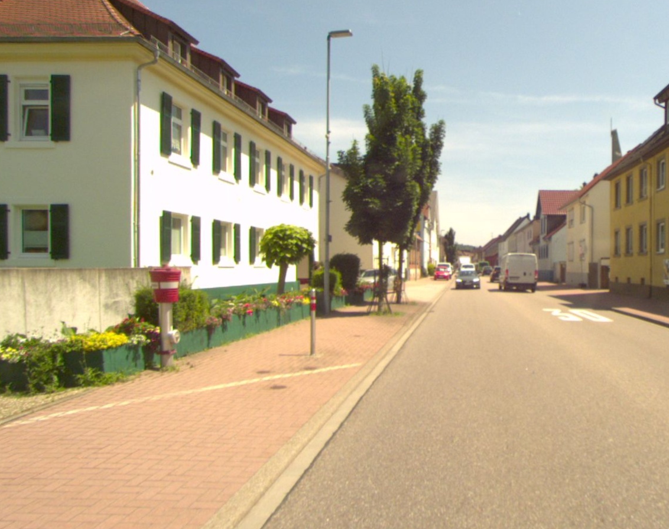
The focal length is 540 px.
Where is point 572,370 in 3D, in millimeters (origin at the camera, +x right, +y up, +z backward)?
(3732, -1655, -7749)

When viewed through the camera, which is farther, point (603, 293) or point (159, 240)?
point (603, 293)

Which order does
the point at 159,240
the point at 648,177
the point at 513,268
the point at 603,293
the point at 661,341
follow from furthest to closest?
the point at 513,268, the point at 603,293, the point at 648,177, the point at 159,240, the point at 661,341

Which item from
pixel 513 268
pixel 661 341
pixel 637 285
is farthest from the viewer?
pixel 513 268

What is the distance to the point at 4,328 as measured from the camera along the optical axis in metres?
9.65

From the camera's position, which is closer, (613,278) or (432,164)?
(432,164)

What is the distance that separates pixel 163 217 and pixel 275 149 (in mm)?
10163

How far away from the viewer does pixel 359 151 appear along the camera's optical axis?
1526 cm

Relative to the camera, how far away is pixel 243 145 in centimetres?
2371

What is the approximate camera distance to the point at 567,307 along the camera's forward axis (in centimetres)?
2069

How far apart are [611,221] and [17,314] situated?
2832 centimetres

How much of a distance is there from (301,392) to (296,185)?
23547mm

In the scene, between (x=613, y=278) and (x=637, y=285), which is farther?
(x=613, y=278)

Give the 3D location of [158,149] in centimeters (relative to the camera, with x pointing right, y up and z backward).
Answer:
(-493, 344, -1804)

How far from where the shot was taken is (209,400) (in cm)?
700

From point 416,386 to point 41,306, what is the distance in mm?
6588

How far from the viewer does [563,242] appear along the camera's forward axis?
49.4 metres

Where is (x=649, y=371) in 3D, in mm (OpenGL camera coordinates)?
(4969, -1700, -7557)

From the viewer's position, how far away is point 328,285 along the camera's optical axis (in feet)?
52.1

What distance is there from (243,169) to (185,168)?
445 cm

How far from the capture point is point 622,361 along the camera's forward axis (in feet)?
27.8

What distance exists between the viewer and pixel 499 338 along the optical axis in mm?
11728

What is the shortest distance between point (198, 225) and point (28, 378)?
13.0 metres
